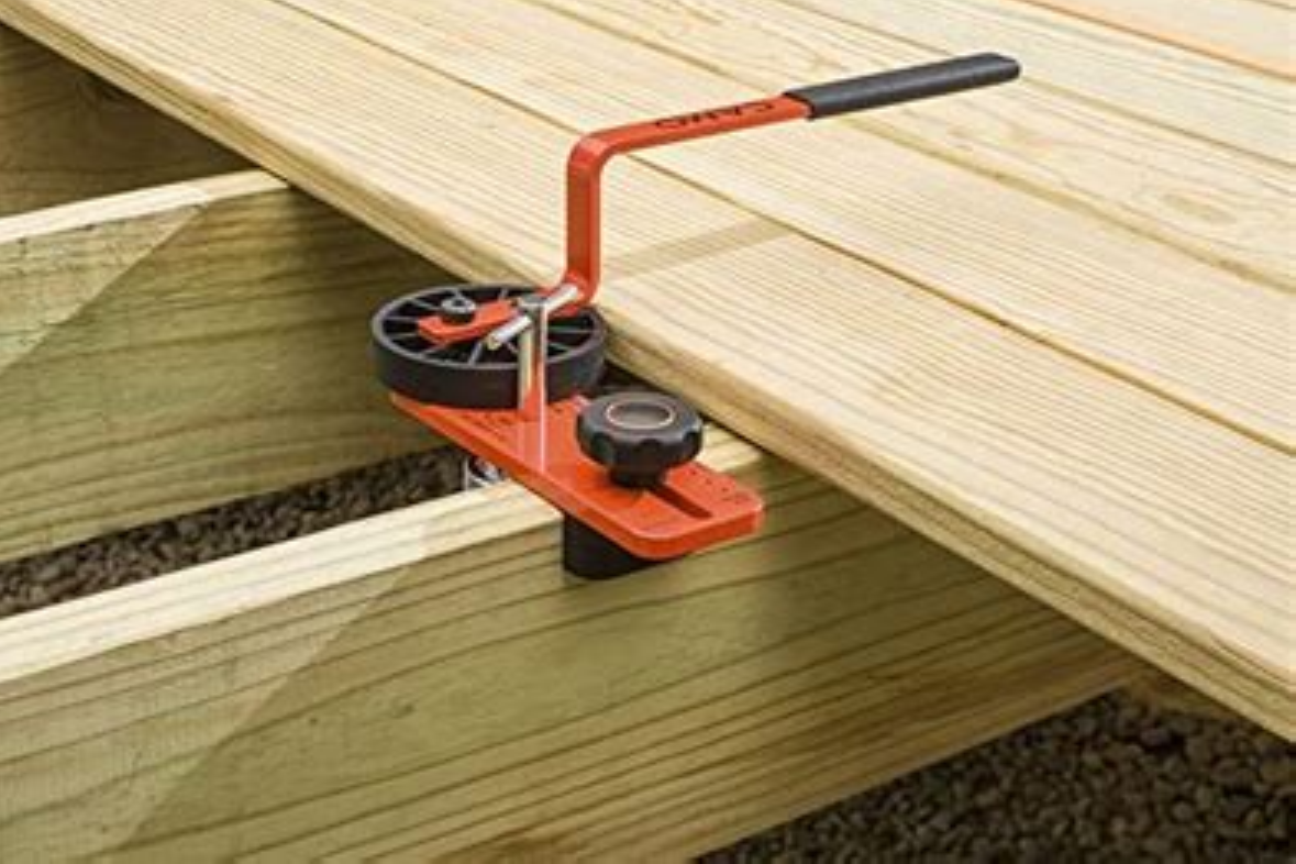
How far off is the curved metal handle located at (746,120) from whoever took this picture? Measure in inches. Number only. 68.2
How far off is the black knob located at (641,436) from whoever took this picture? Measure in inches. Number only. 60.0
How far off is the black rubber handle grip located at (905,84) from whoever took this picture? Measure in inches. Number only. 71.9
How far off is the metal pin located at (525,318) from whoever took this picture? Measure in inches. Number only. 63.2
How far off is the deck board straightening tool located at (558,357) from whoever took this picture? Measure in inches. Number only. 64.2
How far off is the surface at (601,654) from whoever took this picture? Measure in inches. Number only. 61.8
